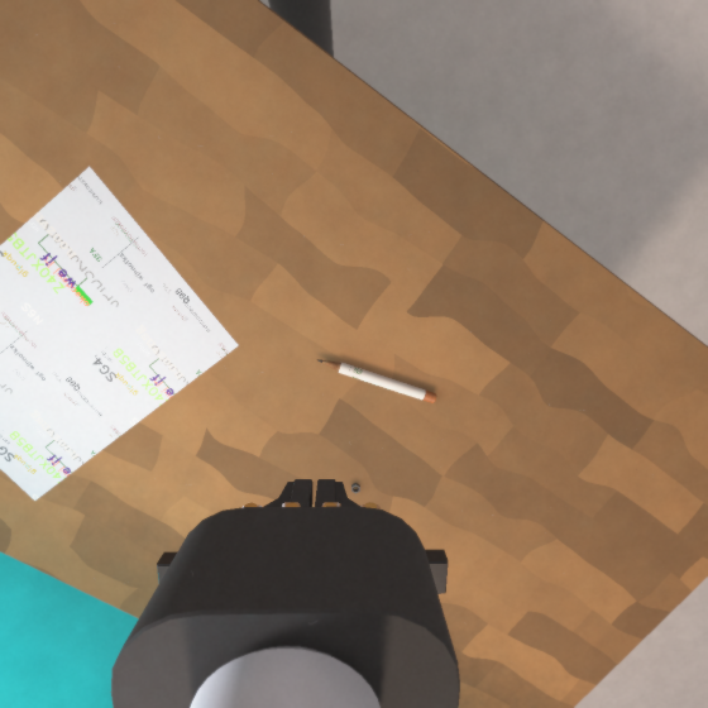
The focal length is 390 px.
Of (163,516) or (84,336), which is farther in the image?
(163,516)

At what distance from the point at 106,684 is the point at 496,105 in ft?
4.422

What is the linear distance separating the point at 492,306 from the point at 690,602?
1705 mm

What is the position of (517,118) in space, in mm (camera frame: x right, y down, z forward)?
(424, -611, 1000)

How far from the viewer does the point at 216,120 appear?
34.9 cm

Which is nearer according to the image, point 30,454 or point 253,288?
point 253,288

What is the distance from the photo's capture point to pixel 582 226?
106.6cm

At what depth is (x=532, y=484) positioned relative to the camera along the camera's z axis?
0.440 m

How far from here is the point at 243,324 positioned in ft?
1.284

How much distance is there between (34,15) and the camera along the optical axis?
12.91 inches

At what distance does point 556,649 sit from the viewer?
0.495 m

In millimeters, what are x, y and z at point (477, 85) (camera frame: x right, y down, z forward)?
(313, -682, 981)

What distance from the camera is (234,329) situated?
393 mm

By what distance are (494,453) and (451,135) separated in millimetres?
897

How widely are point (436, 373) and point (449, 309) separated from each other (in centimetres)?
6.9

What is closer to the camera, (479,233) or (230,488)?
(479,233)

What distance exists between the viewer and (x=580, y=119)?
39.52 inches
